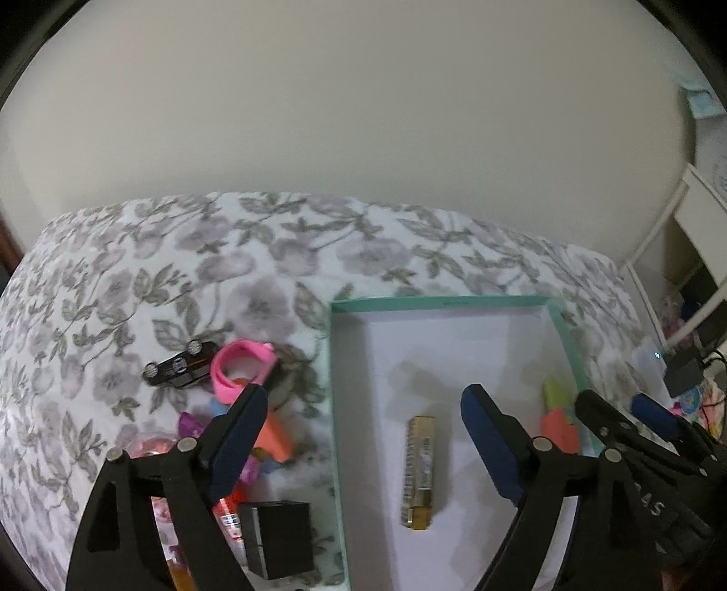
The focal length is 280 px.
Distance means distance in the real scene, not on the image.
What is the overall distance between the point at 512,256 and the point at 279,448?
334 millimetres

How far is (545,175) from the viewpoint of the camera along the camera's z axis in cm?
30.0

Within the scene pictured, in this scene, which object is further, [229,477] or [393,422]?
[393,422]

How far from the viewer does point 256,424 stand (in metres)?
0.097

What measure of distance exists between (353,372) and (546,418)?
172 millimetres

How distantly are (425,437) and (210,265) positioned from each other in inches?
10.37

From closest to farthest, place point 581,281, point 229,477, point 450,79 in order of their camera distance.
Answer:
point 229,477 → point 450,79 → point 581,281

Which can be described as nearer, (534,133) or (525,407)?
(525,407)

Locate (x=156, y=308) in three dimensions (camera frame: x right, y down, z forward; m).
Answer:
(-0.212, -0.004, 0.231)

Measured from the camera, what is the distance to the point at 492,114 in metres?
0.252

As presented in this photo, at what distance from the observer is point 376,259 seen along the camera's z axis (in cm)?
28.7

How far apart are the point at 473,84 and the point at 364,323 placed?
1.002 ft

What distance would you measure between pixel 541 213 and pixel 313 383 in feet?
1.313

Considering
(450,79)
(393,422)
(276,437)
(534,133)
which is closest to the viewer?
(276,437)

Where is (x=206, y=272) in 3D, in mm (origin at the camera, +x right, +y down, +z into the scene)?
(-164, -41, 261)

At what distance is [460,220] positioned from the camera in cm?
34.1

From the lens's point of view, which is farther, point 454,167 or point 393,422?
point 454,167

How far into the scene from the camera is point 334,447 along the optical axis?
163mm

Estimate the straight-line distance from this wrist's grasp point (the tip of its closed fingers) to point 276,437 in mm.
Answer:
82

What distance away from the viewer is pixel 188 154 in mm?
309

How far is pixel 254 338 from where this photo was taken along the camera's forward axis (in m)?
0.226

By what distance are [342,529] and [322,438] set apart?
0.072 m

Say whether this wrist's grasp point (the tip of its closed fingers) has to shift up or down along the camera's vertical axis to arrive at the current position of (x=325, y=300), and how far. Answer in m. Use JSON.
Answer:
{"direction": "up", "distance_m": 0.045}

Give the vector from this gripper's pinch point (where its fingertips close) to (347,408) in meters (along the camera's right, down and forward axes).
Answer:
(-0.010, 0.037, 0.068)

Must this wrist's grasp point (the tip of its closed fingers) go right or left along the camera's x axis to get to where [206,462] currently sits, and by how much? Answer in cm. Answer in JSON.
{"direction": "left", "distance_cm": 4.5}

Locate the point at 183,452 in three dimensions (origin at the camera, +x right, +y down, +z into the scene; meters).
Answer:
(-0.054, 0.043, 0.064)

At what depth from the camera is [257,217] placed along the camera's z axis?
31.3 cm
